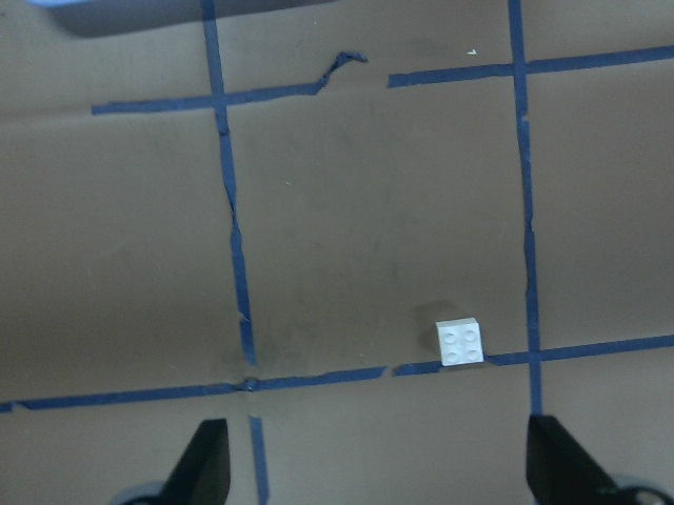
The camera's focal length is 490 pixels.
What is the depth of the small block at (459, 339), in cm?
38.3
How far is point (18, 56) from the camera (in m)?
0.381
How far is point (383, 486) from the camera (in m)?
0.419
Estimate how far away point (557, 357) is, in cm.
40.9
